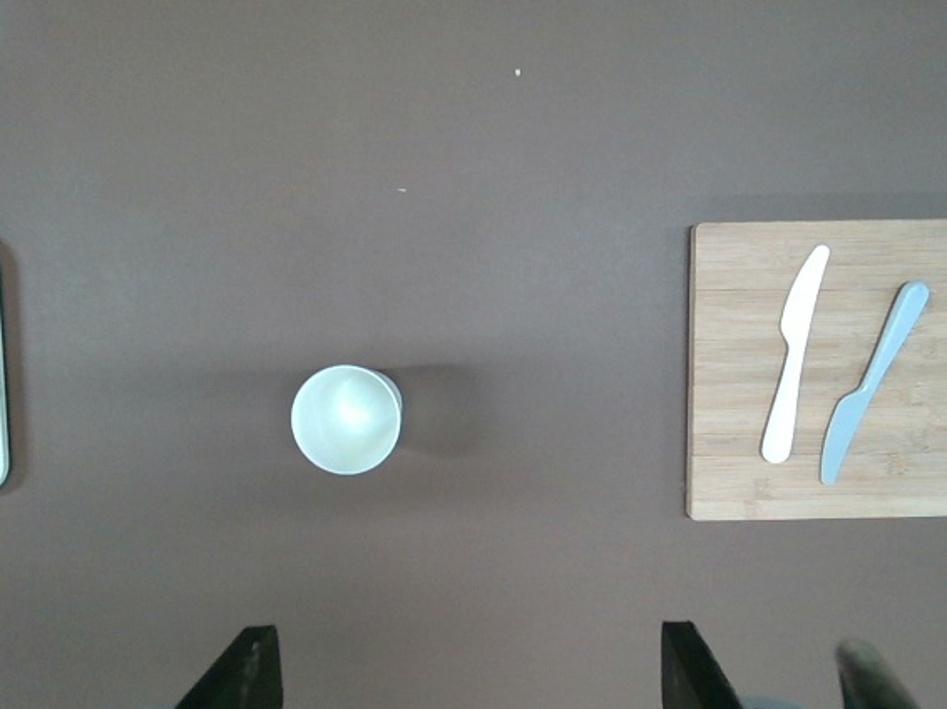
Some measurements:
### Along the tool's pointing axis, how far past the tip is the cup at column 347, row 407?
367 millimeters

### Which way and how far, horizontally and vertically, to line the fingers up with the cup at column 347, row 407?
120 millimeters left and 10 millimeters up

